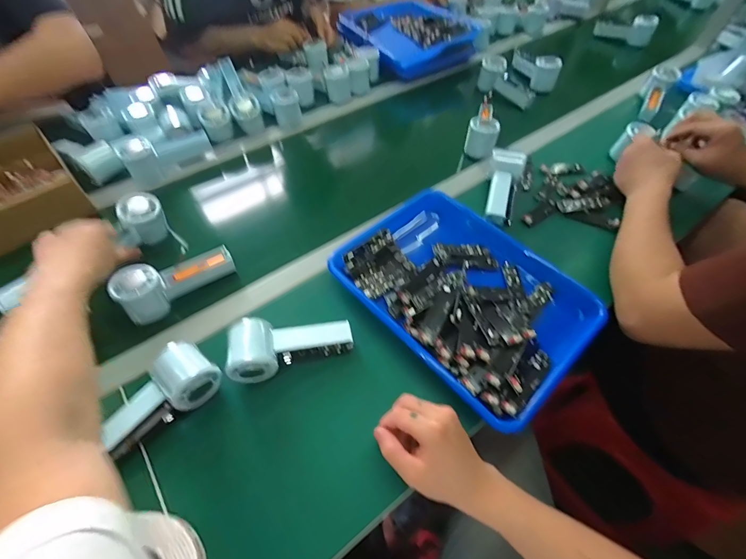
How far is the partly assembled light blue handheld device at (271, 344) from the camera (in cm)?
44.1
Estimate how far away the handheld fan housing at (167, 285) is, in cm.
49.5
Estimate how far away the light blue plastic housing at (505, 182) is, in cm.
61.0
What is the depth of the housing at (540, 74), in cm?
87.9
